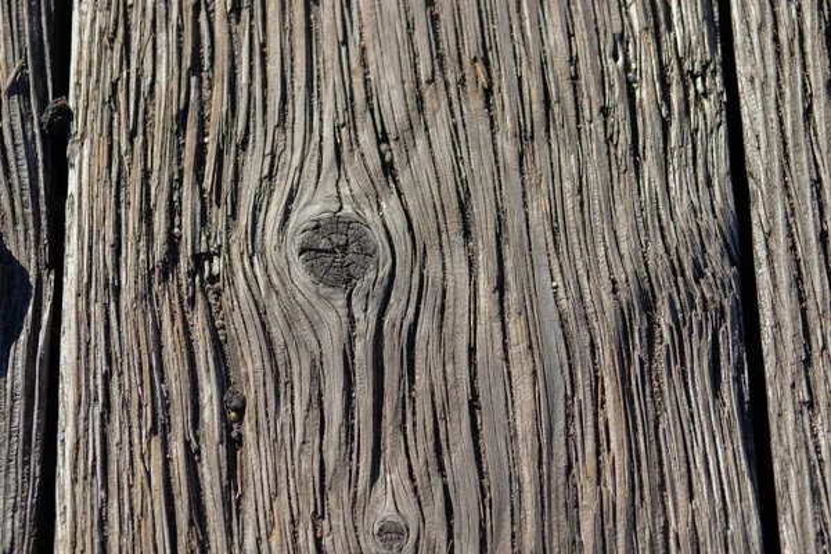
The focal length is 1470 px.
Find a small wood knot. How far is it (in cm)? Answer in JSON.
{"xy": [337, 251], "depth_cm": 42.4}
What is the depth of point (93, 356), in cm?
42.5
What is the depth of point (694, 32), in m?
0.437
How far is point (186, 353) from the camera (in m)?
0.424
